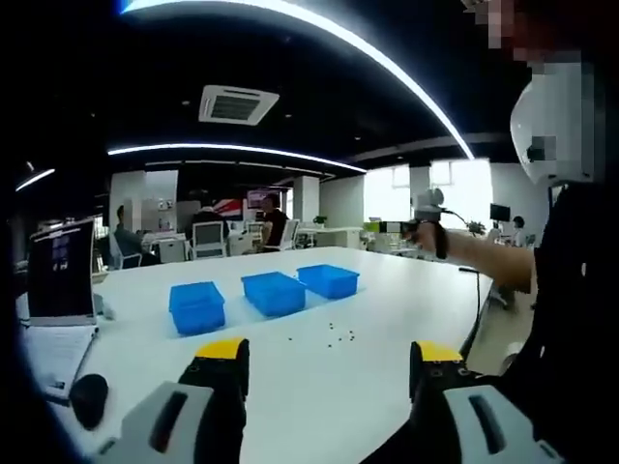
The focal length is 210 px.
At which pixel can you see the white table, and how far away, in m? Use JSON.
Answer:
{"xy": [290, 387], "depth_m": 0.218}

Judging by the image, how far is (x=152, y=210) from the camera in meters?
2.74

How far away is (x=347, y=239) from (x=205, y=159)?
3843 mm

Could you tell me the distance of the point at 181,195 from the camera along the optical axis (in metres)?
4.02

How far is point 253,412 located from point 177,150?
4643 millimetres

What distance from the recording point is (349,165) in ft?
15.77

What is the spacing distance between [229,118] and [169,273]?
242.4 cm

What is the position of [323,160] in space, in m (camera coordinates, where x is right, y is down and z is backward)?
(-0.001, -2.102, -4.468)

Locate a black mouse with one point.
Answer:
(88, 398)

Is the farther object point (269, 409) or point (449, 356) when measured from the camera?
point (269, 409)

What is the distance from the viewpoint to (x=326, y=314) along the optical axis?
17.28 inches

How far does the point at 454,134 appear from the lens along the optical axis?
2.55m

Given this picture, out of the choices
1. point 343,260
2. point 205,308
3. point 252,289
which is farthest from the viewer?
point 343,260

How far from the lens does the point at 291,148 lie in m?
3.85

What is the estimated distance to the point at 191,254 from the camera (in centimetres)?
240.3

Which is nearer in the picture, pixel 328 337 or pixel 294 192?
pixel 328 337

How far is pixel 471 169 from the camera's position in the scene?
3.55 meters

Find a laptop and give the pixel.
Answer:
(60,270)

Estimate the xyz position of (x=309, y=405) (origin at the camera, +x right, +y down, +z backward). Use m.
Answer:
(-0.017, 0.180, -0.187)

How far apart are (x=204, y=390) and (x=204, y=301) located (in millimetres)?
496
